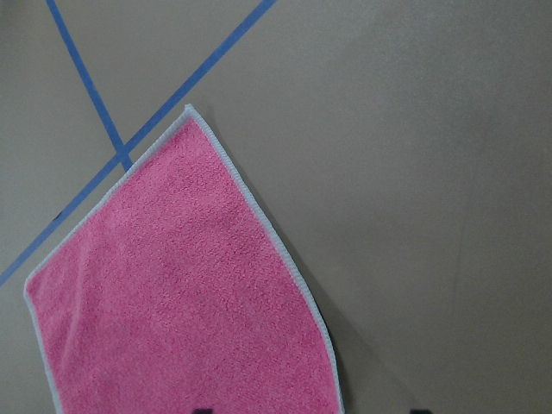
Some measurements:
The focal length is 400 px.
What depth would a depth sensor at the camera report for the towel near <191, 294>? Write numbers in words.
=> Two hundred eighty-four millimetres.
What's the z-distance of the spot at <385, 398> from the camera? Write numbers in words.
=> Two hundred eighteen millimetres.
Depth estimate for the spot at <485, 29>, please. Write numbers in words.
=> Two hundred twenty-five millimetres.
